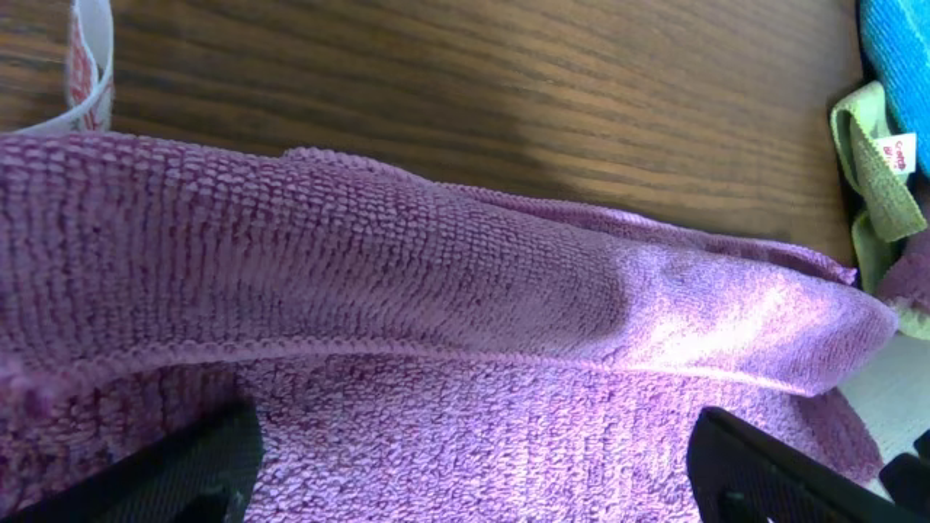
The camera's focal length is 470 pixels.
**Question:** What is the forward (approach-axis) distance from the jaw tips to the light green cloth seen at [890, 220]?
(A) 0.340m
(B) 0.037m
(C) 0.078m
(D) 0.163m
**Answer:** D

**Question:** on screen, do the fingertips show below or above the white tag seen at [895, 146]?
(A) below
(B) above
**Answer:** A

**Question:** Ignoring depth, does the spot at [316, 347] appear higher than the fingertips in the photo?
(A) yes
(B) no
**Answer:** A

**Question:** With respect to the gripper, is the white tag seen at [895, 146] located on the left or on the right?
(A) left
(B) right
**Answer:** B

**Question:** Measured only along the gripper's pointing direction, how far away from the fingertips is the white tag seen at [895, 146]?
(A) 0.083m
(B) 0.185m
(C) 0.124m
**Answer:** B

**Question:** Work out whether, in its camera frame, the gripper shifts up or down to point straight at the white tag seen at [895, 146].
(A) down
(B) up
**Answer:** B

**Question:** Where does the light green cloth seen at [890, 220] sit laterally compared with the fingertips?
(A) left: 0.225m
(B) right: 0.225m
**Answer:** B

